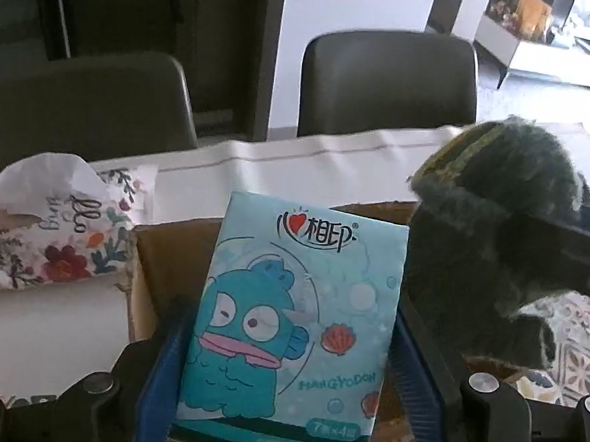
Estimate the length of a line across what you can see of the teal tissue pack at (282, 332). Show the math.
Real size ≈ 4.9 cm
Edges: (197, 314), (387, 354)
Size in the image = sqrt((387 - 197)^2 + (354 - 314)^2) = 194 px
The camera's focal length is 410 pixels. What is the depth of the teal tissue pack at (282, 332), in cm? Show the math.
Distance = focal length * real size / size in the image = 410 * 4.9 / 194 = 10.4 cm
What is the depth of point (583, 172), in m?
0.634
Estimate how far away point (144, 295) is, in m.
0.255
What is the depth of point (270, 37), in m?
1.317
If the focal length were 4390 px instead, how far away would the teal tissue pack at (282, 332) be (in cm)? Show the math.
Distance = focal length * real size / size in the image = 4390 * 4.9 / 194 = 110.9 cm
